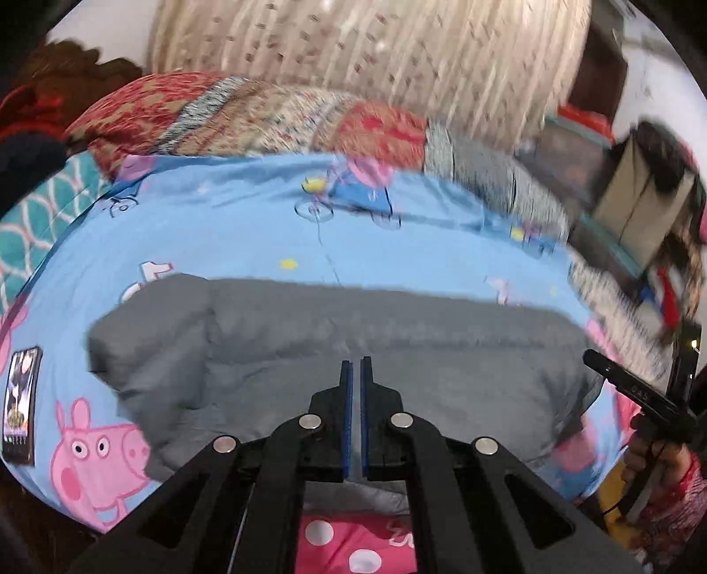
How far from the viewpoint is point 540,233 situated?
0.713 m

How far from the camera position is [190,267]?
0.338 metres

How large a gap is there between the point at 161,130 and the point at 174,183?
7.36 inches

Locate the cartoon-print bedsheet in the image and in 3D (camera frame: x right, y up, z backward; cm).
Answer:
(248,221), at (-19.0, 14.1, -44.5)

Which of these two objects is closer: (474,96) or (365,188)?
(365,188)

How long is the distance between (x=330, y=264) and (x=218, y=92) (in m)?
0.675

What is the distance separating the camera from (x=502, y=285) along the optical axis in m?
0.487

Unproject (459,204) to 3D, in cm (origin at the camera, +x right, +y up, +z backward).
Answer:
(26.7, 24.4, -62.4)

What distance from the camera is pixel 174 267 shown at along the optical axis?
0.331 metres

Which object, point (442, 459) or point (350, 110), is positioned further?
point (350, 110)

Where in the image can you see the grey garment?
(354, 349)

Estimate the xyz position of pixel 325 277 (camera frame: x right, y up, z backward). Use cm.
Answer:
(-4.1, 3.3, -38.4)

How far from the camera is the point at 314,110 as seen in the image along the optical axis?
23.22 inches

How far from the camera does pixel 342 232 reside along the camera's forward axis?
48.9 cm

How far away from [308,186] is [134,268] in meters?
0.373

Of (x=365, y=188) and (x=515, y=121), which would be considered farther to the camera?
(x=515, y=121)

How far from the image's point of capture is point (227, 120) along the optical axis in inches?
21.63

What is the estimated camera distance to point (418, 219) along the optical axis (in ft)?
1.951

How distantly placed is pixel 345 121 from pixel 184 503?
0.774 meters
